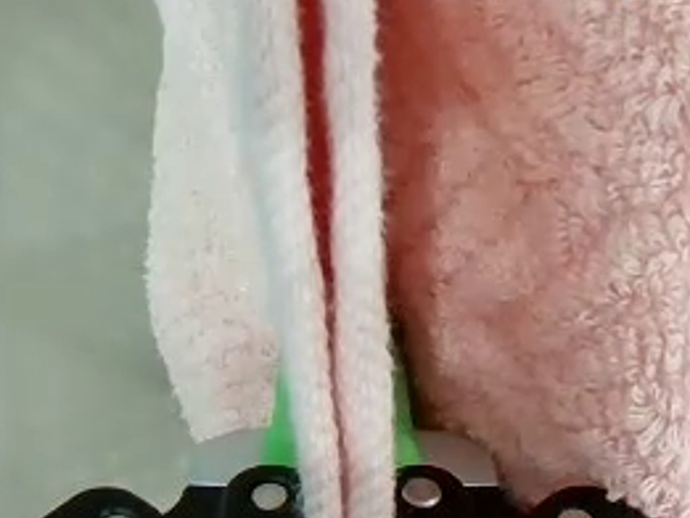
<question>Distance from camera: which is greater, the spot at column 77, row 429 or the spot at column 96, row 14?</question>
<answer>the spot at column 77, row 429</answer>
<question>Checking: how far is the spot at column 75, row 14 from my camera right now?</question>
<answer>450 millimetres</answer>
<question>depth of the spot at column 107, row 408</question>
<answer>538 millimetres</answer>
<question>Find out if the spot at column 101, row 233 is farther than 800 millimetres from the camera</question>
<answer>no</answer>
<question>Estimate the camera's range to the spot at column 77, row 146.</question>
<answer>476 millimetres</answer>
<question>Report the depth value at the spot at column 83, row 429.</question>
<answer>539 millimetres</answer>
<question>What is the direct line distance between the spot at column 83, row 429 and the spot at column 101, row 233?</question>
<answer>123 millimetres</answer>
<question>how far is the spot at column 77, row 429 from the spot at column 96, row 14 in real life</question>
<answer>240 millimetres</answer>
